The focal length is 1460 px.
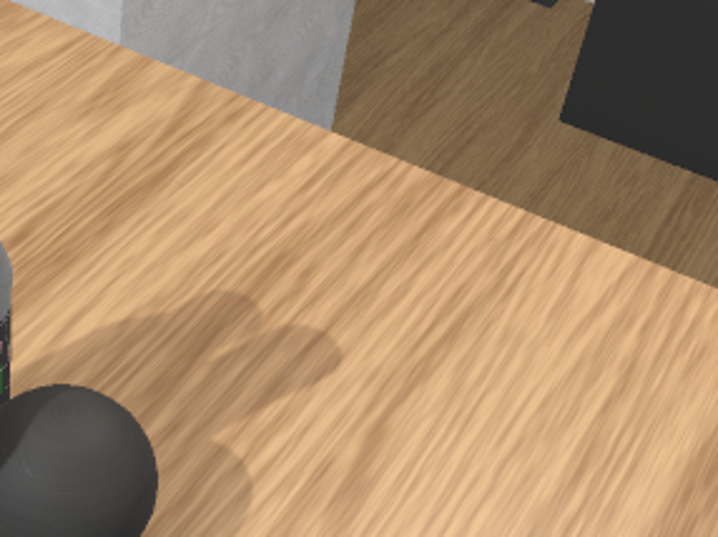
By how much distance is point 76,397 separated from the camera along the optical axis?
1.746 ft

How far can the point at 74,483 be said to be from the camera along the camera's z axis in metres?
0.511

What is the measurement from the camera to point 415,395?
0.675 meters

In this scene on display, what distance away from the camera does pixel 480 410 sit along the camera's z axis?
675 mm

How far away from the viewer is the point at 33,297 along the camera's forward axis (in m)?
0.683

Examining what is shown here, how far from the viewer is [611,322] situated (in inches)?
29.23
